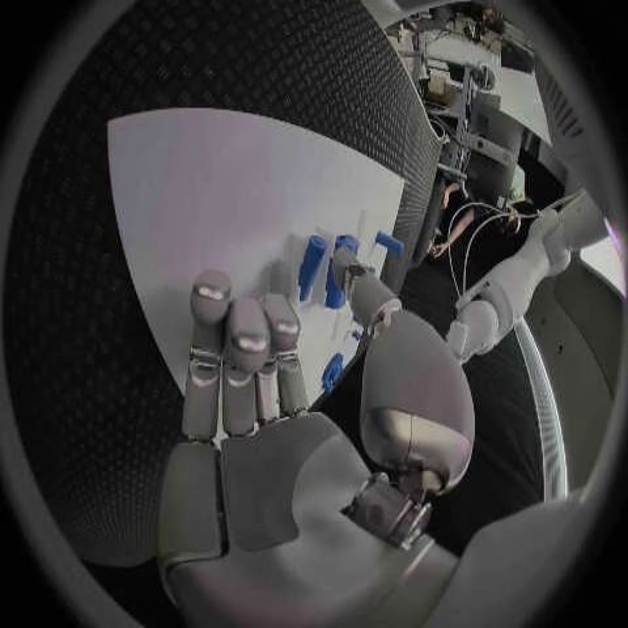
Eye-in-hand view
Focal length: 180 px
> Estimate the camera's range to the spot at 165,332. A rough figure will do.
87 mm
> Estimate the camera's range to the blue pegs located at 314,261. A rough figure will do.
134 mm
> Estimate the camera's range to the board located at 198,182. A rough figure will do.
70 mm
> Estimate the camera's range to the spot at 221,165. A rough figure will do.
75 mm
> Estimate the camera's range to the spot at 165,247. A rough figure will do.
71 mm
